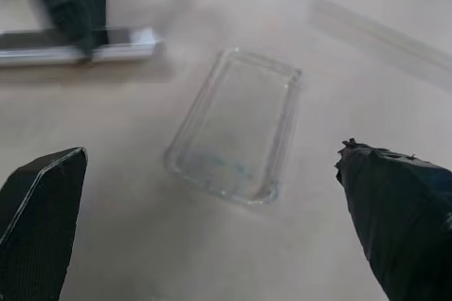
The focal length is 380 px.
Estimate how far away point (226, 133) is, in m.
0.230
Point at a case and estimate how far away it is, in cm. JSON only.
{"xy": [234, 123], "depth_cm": 23.6}
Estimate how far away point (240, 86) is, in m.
0.260
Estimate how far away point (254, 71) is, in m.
0.272
